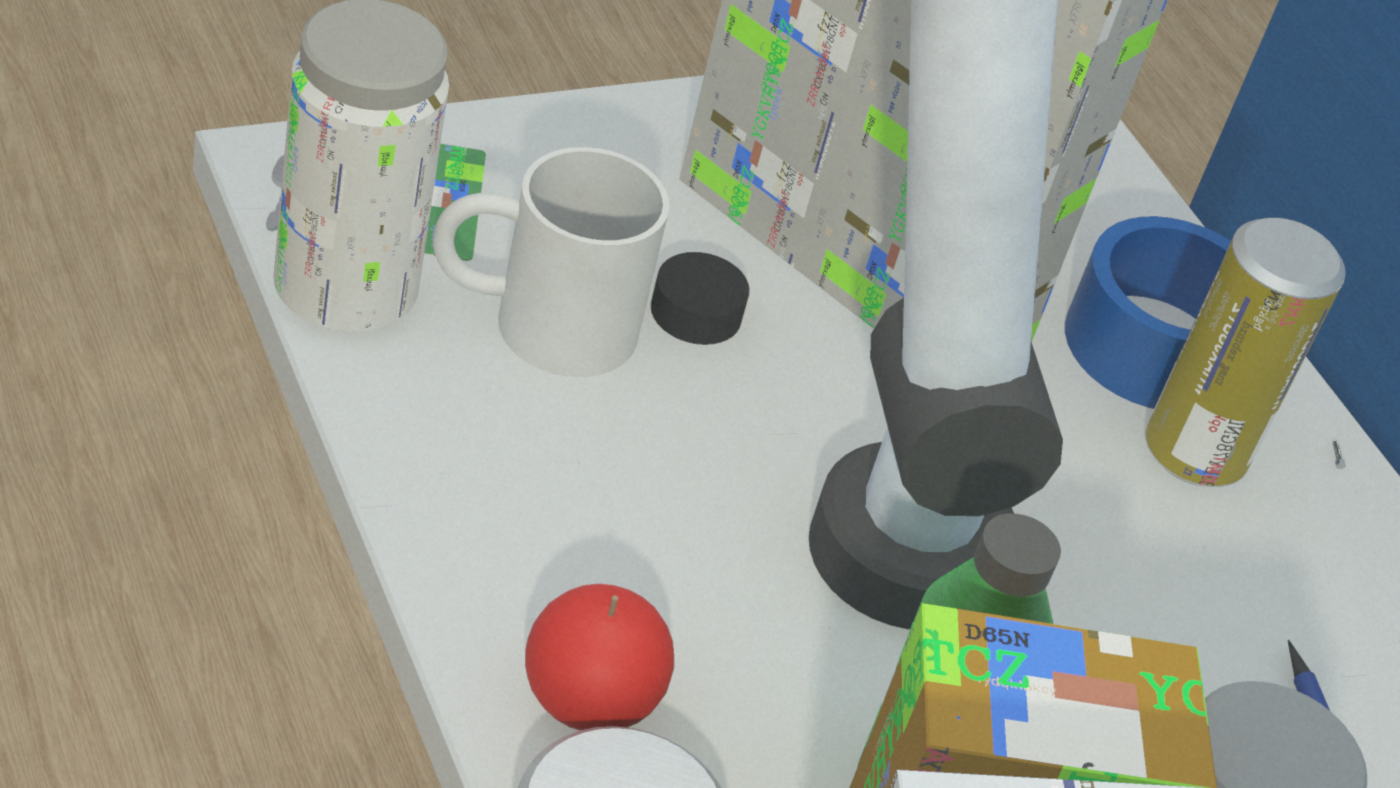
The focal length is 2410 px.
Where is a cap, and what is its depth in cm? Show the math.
Pixel: (699, 298)
Edges: (654, 286), (744, 309)
Size in the image = sqrt((744 - 654)**2 + (309 - 286)**2) = 93 px
True size ~ 4.5 cm
Distance = focal length * true size / size in the image = 2410 * 4.5 / 93 = 116.6 cm
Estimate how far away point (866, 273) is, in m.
1.188
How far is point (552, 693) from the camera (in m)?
0.962
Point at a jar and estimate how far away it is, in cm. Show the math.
Pixel: (360, 164)
Edges: (284, 154), (435, 176)
Size in the image = sqrt((435 - 284)**2 + (176 - 154)**2) = 153 px
True size ~ 6.8 cm
Distance = focal length * true size / size in the image = 2410 * 6.8 / 153 = 107.1 cm
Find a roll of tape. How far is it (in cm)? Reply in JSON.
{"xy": [1147, 271], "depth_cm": 124.8}
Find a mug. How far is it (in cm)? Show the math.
Pixel: (561, 273)
Edges: (435, 227), (652, 279)
Size in the image = sqrt((652 - 435)**2 + (279 - 227)**2) = 223 px
True size ~ 10.3 cm
Distance = focal length * true size / size in the image = 2410 * 10.3 / 223 = 111.3 cm
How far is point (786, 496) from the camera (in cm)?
110.8
